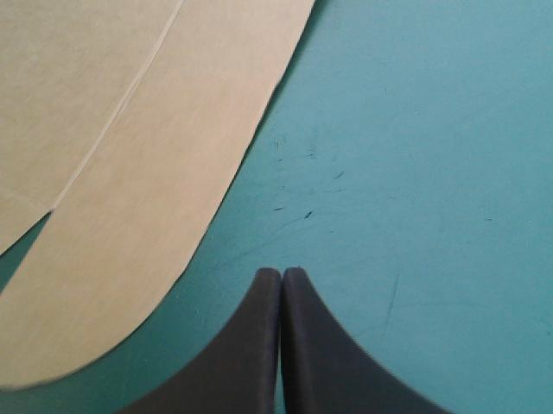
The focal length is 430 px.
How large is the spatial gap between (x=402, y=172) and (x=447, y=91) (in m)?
0.064

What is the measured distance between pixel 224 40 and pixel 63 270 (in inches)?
7.24

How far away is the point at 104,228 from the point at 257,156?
3.96 inches

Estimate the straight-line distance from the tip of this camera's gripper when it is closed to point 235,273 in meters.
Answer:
0.116

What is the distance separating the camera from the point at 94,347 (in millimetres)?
227

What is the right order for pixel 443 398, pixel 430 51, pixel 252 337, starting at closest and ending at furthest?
pixel 252 337 → pixel 443 398 → pixel 430 51

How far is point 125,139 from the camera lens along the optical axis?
0.278m

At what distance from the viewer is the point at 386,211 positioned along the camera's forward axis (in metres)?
0.241

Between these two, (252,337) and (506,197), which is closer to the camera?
(252,337)

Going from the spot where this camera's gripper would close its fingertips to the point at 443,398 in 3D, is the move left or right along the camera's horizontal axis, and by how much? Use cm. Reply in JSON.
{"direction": "right", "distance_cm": 7.7}

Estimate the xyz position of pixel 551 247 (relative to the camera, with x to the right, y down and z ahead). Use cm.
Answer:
(14.4, 3.1, 22.5)

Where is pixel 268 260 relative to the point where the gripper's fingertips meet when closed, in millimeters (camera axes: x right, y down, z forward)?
(-5, 9, 115)

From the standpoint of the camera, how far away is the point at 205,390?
0.064 meters

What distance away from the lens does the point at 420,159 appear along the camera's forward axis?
0.827 feet

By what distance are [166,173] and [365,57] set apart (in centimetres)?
15.1

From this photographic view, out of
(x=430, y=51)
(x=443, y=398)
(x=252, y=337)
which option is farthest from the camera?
(x=430, y=51)

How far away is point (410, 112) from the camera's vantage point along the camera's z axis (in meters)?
0.266

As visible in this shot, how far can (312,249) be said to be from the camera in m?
0.236

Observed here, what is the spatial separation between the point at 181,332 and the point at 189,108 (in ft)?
0.465

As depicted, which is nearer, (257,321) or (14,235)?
(257,321)

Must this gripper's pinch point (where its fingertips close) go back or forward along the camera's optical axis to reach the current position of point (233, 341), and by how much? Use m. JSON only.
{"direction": "back", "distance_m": 0.041}

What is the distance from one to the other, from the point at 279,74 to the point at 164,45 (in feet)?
0.291

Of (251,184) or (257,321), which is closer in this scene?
(257,321)

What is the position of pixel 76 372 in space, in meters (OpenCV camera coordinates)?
(-0.103, 0.096, 0.223)

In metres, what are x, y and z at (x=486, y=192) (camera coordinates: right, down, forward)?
(0.117, 0.003, 0.240)

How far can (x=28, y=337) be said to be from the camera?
23.2 cm

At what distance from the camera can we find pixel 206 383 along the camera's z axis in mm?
67
